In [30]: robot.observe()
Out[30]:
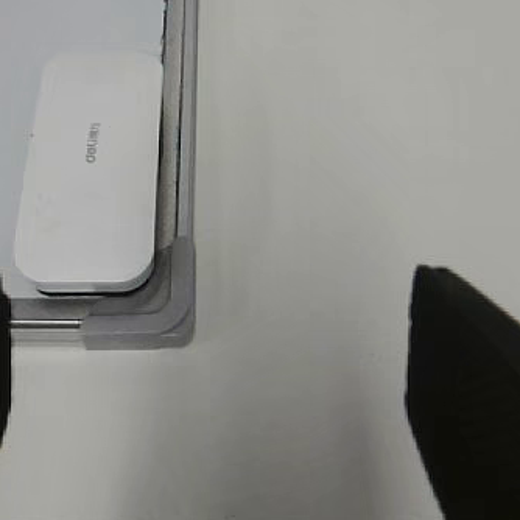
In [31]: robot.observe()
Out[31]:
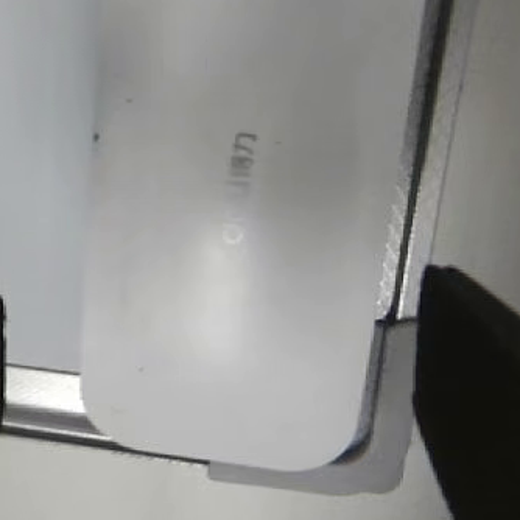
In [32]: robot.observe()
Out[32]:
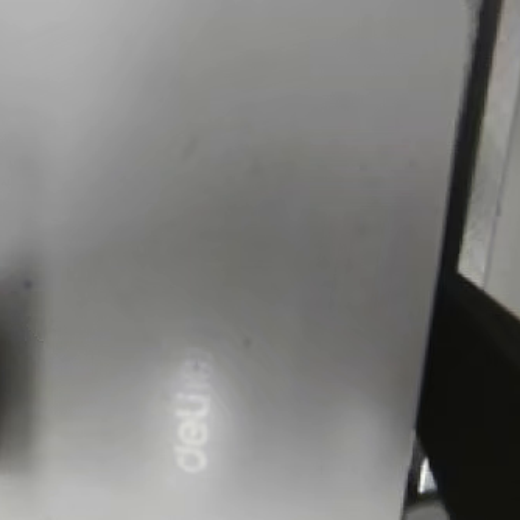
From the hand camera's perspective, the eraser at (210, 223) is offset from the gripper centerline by 2.4 cm up.
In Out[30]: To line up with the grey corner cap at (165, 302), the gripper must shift left.
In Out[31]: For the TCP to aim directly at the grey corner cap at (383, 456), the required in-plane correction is 4.4 cm right and 7.0 cm down.
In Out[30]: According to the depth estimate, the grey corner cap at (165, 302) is 32.7 cm from the camera.
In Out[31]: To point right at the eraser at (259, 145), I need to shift 1.2 cm right and 0.9 cm up.
